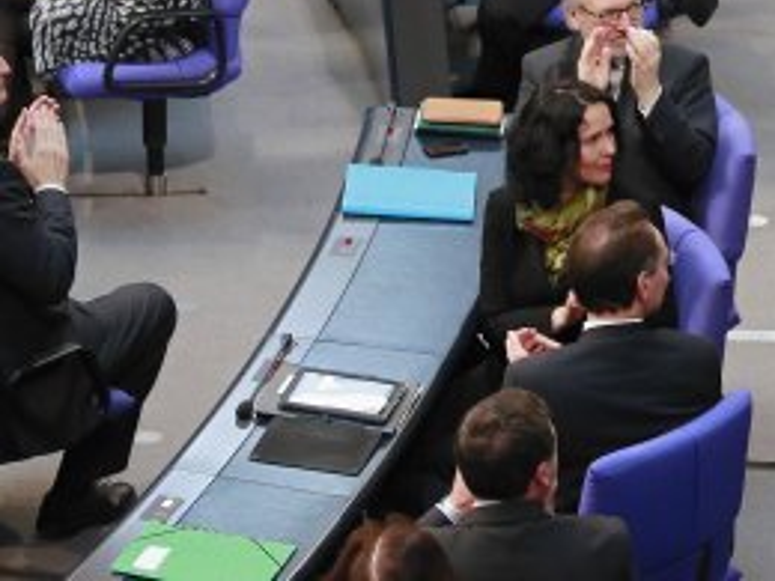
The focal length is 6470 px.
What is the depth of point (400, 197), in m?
14.44
